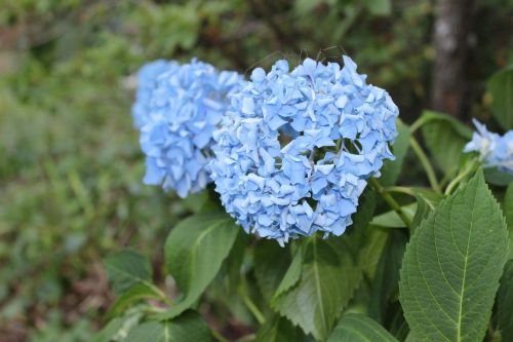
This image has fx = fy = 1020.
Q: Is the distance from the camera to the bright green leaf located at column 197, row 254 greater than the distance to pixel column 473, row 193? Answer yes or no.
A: yes
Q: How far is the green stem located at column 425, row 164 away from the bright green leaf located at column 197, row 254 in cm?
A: 27.4 centimetres
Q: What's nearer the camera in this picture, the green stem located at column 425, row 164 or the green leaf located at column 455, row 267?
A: the green leaf
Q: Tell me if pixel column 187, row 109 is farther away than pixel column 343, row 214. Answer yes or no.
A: yes
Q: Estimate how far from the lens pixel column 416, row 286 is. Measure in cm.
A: 78.4 centimetres
